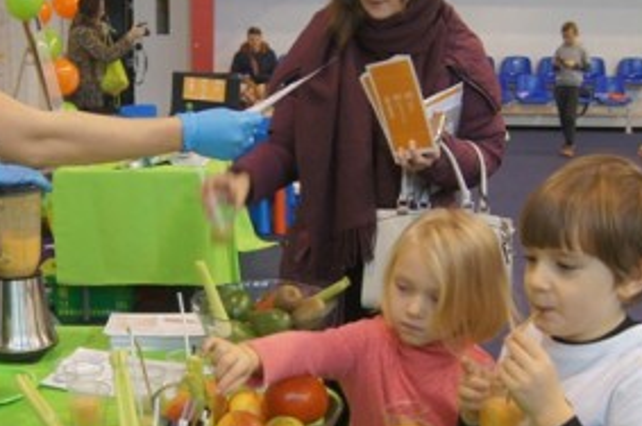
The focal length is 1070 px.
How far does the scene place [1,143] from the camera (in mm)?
1528

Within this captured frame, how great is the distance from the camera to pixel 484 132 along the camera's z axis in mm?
2443

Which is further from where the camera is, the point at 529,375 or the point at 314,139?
the point at 314,139

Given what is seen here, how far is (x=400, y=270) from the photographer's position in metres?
1.72

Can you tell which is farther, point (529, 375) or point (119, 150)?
point (119, 150)

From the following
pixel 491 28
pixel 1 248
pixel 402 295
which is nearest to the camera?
pixel 402 295

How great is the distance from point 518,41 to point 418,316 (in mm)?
13211

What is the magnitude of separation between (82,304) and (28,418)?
4.54ft

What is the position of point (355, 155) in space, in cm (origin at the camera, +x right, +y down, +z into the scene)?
(7, -12, 234)

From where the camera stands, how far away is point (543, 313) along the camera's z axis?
1.50 m

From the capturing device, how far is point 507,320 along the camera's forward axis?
5.81 feet

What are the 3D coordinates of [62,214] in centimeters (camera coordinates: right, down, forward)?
(-81, 0, 330)

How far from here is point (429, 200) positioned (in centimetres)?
236

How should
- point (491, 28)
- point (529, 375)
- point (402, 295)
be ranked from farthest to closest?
point (491, 28)
point (402, 295)
point (529, 375)

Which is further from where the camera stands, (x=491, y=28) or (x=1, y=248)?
(x=491, y=28)

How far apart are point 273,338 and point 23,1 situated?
14.7ft

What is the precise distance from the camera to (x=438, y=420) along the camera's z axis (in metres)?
1.71

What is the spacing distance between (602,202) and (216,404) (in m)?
0.61

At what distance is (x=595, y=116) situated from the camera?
14.6m

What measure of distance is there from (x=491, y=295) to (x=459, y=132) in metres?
0.81

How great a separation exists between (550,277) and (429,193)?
89cm

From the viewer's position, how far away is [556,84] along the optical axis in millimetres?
12334

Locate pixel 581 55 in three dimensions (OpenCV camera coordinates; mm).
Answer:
(2927, -1766, 12441)
